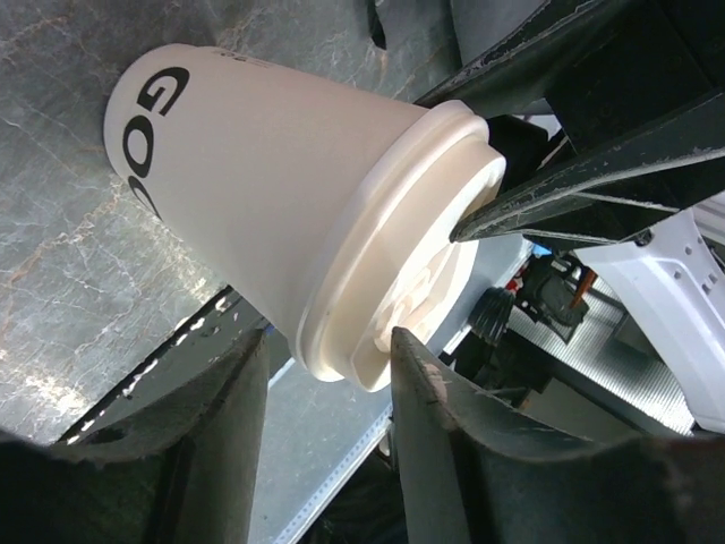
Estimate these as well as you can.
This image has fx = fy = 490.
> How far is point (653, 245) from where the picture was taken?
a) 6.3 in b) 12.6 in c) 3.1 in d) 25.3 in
b
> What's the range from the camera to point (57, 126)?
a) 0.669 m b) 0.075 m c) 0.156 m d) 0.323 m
c
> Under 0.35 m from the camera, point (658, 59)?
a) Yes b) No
a
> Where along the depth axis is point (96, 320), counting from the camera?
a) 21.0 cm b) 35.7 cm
a
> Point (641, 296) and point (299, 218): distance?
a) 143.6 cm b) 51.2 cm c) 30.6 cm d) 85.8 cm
c
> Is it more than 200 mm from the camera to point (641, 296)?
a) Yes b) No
a
